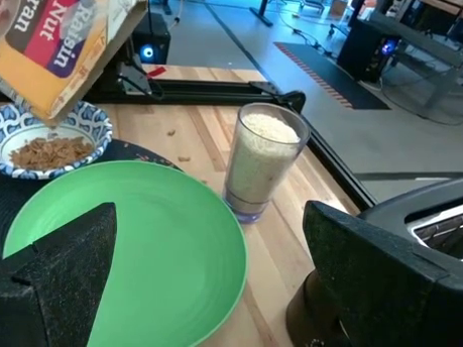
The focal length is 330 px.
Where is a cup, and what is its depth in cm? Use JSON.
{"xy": [267, 146], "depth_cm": 36.4}
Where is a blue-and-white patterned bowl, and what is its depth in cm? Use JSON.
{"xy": [8, 128], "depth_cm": 47.7}
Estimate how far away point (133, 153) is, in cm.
51.9
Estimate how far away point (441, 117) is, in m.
2.91
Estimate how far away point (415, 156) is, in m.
2.29
